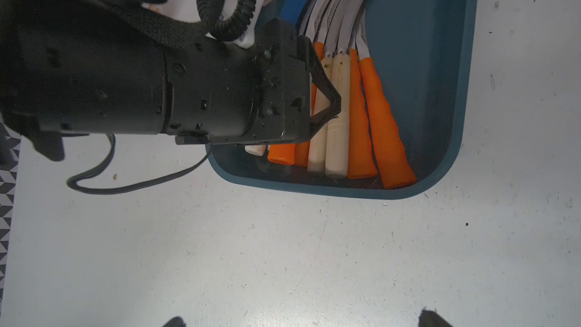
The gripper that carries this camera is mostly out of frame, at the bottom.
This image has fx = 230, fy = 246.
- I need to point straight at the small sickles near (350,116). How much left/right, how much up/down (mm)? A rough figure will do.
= right: 75, up: 42
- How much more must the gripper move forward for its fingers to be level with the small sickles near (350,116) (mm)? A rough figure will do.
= 203
